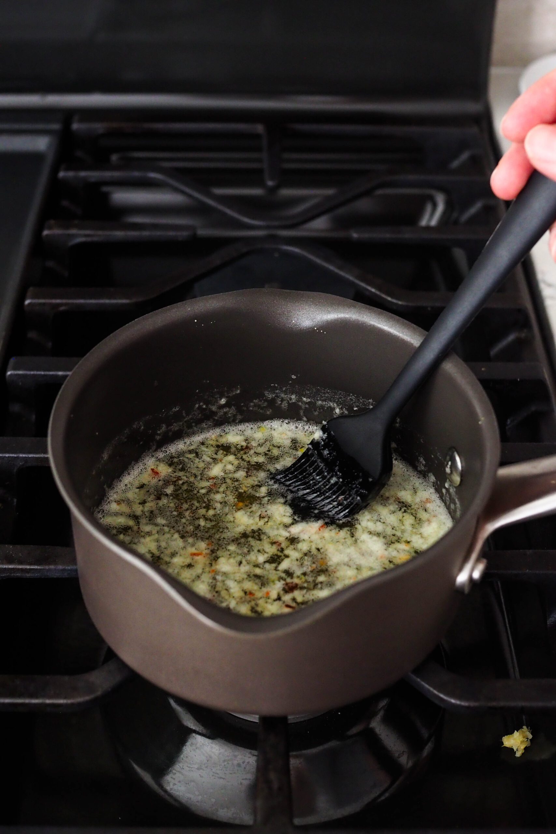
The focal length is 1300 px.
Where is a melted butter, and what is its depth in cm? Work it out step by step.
Position in the image: (258, 525)
Edges: (103, 505), (437, 538)
Size in pixels = √((437 − 103)² + (538 − 505)²) = 336 px
Real size ≈ 14.0 cm
Distance = focal length × real size / size in pixels = 1300 × 14.0 / 336 = 54.2 cm
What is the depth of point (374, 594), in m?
0.416
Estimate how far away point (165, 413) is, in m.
0.561
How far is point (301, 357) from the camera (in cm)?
55.1
